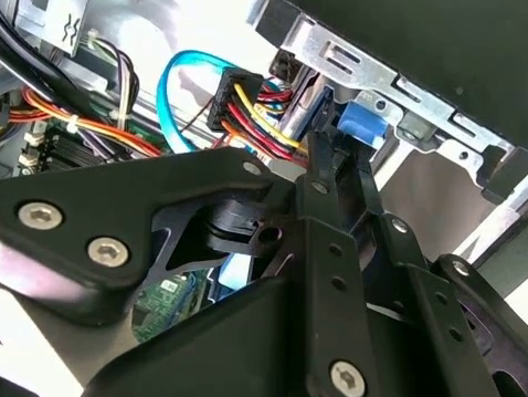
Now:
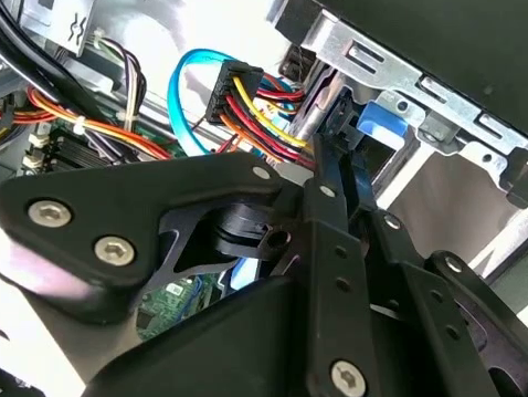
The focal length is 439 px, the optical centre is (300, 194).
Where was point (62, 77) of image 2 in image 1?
[56, 78]
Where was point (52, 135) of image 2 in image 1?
[47, 133]
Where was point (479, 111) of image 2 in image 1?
[453, 110]
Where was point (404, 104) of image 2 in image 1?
[383, 103]
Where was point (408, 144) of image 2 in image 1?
[388, 142]
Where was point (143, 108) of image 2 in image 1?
[136, 107]
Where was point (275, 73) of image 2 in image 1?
[266, 74]
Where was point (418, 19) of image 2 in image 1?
[391, 22]
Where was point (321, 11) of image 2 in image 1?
[299, 14]
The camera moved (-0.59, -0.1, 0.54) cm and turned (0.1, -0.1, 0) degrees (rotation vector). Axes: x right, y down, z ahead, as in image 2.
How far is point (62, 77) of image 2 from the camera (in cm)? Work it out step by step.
In image 1: (56, 78)
Lens distortion: small
Corrected for the turn = (56, 78) rotated by (-0.1, 0.1, 0) degrees = (57, 79)
Disparity in x = 57 - 62 = -5 px, too small to triangulate
Depth by eye ~ 21.0 cm
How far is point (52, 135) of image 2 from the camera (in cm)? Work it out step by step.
In image 1: (47, 133)
Lens distortion: small
Corrected for the turn = (47, 133) rotated by (-0.1, 0.1, 0) degrees = (48, 134)
Disparity in x = 48 - 52 = -4 px, too small to triangulate
Depth by eye ~ 30.9 cm
